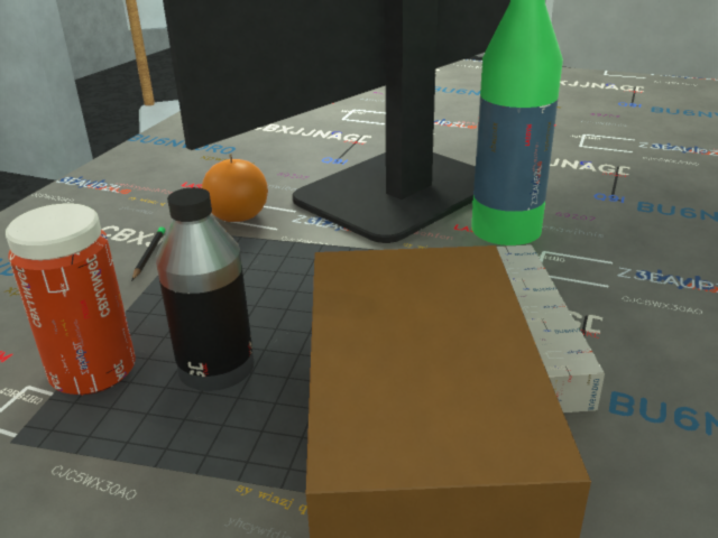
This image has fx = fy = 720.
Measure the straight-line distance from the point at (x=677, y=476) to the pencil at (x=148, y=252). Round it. 21 inches.
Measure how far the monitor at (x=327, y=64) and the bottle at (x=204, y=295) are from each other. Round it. 12 inches.
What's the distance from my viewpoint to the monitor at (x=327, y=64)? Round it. 28 inches.
